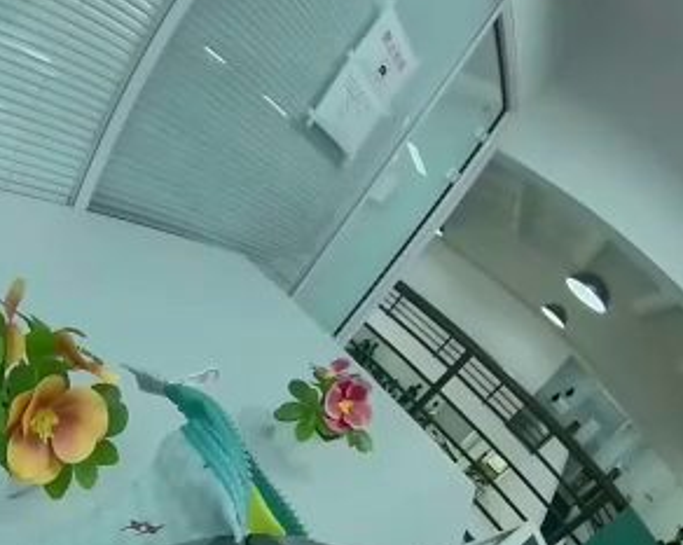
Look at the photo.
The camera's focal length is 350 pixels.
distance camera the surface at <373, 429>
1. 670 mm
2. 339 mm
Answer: 1.
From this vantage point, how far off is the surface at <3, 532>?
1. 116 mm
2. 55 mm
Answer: 1.
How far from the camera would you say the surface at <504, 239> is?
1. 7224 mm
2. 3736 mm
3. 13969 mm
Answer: 2.
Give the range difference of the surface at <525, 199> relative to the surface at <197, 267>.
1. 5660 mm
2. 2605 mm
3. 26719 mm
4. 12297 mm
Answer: 2.
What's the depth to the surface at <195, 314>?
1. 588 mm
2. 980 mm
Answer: 1.
